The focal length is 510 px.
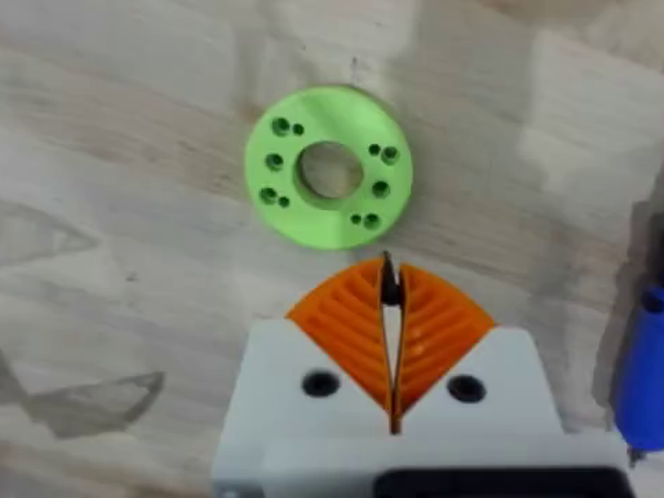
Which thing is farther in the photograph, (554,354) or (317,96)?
(554,354)

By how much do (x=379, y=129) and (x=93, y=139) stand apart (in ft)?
0.53

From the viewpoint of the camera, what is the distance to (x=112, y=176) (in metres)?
0.30

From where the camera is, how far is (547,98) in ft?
0.86

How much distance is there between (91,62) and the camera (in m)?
0.28

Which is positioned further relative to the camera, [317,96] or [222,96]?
[222,96]

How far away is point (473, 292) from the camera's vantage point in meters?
0.32

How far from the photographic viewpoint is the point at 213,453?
0.40 meters

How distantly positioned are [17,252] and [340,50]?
0.775ft

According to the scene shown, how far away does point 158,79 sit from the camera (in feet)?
0.91

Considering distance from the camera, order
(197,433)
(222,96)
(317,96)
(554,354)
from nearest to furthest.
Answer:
(317,96) < (222,96) < (554,354) < (197,433)

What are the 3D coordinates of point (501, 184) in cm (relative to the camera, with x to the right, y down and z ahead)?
(9.8, -3.7, 28.4)

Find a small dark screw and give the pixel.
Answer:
(390,281)

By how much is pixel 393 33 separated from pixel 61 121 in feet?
0.61

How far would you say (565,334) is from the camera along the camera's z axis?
0.32 metres

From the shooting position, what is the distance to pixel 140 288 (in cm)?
33.7

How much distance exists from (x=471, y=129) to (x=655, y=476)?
0.32 meters

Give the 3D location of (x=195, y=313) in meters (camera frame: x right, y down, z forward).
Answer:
(-0.088, 0.042, 0.341)
